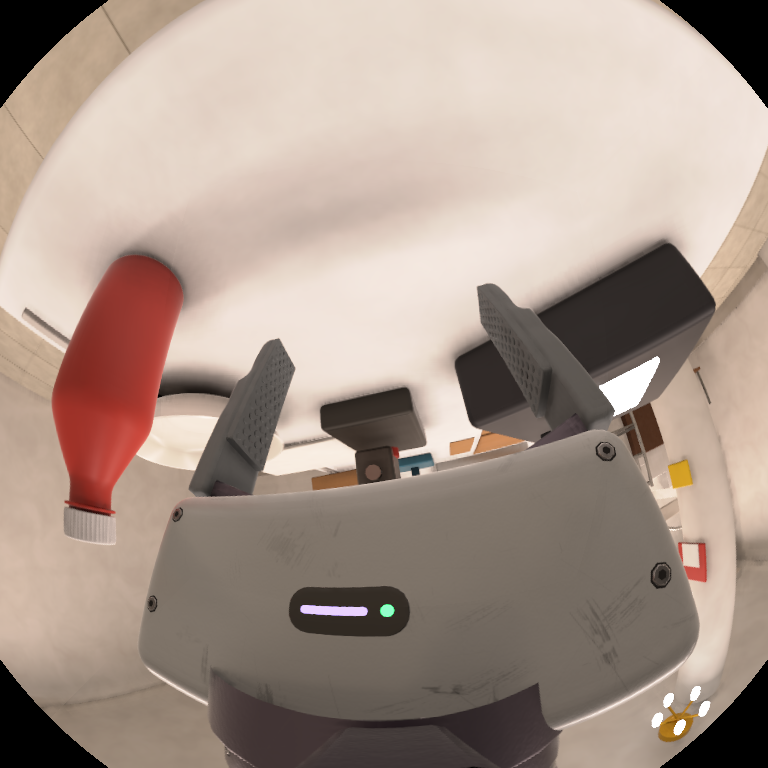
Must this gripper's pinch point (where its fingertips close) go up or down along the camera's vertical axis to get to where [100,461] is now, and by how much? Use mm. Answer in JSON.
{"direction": "down", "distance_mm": 69}

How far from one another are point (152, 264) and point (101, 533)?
0.546 ft

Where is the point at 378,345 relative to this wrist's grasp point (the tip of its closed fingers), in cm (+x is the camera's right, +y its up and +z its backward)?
(-0.3, 1.0, -14.1)

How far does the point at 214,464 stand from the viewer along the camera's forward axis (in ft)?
0.270

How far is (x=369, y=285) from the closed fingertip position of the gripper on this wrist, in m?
0.081

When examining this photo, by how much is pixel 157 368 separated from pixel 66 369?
0.062m

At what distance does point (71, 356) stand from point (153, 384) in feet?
0.188

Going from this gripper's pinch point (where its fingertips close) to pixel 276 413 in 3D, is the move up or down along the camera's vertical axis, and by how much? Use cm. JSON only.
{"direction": "down", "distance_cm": 4.2}

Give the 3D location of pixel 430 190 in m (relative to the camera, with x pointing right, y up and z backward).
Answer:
(0.028, 0.115, -0.141)

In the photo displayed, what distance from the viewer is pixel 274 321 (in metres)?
0.228

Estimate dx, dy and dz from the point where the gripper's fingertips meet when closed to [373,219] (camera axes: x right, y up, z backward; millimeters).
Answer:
(-4, 74, -13)

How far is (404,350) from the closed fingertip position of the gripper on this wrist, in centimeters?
15.8

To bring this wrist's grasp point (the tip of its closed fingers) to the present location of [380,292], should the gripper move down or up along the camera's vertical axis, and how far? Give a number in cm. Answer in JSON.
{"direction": "up", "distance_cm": 4.4}

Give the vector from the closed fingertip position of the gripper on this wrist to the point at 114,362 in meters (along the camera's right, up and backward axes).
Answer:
(-0.140, -0.017, 0.041)

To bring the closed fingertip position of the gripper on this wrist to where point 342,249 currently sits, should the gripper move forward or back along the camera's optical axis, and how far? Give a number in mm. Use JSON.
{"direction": "forward", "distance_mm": 31}

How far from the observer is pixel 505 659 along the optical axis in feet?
0.071

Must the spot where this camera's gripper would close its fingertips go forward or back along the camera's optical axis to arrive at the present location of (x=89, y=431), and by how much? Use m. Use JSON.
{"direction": "back", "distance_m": 0.057}

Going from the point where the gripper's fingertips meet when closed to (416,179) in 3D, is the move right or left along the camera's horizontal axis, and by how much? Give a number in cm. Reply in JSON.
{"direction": "right", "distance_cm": 2.1}

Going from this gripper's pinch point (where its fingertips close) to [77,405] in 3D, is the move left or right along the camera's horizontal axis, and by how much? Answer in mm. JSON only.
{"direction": "left", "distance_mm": 150}

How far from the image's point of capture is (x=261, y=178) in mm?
117
